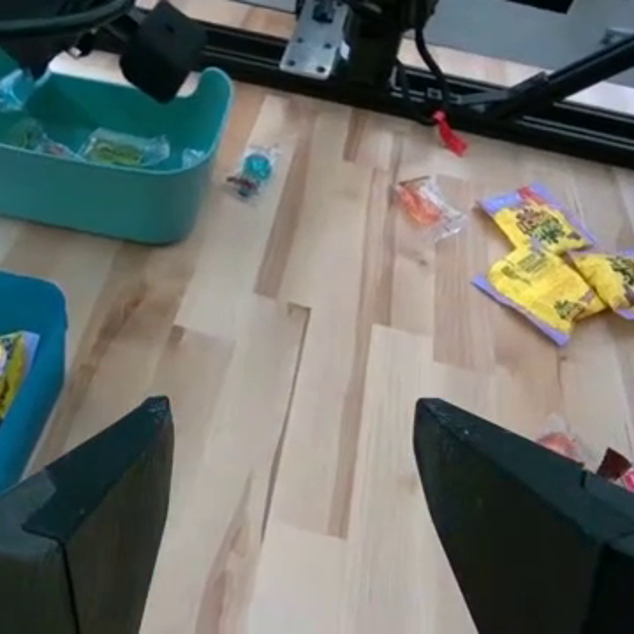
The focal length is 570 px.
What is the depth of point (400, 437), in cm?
34.5
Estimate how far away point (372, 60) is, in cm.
55.1
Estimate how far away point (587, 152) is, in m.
0.557
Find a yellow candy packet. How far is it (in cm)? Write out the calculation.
Position in the image: (530, 280)
Endpoints: (500, 259), (583, 318)
Size in the image = √((583 − 500)² + (318 − 259)²) = 102 px
True size ≈ 7.3 cm
Depth = focal length × true size ÷ size in the image = 570 × 7.3 ÷ 102 = 40.8 cm
